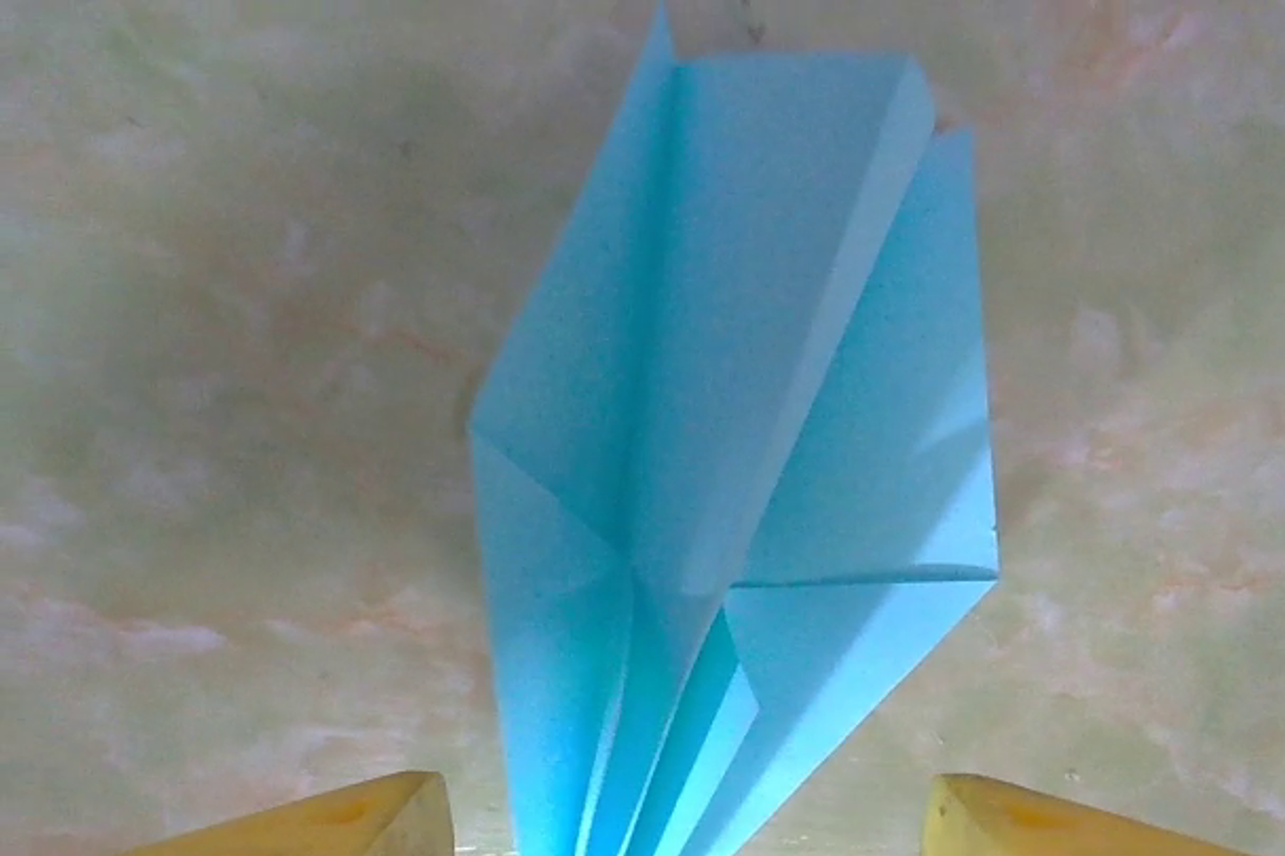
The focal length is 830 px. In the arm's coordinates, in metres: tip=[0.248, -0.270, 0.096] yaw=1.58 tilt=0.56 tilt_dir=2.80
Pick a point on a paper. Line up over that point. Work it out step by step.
Paper: pixel (730, 438)
Spot straight below the gripper: (621, 673)
Offset right in the image ≈ 0.016 m
Offset up in the image ≈ 0.042 m
Image right, in the arm's axes = (cos(yaw), sin(yaw)) = (cos(1.58), sin(1.58)) = (-0.009, 1.000)
Image up, in the arm's axes = (-sin(yaw), cos(yaw)) = (-1.000, -0.009)
Move = offset right * image right + offset up * image up = 0.016 * (-0.009, 1.000) + 0.042 * (-1.000, -0.009) = (-0.042, 0.016) m
New position = tip + move = (0.248, -0.270) + (-0.042, 0.016) = (0.206, -0.254) m
Length of the move = sqrt((-0.042)^2 + 0.016^2) = 0.045 m
Already lined up (within 0.02 m)? 0.045 >= 0.02, so no
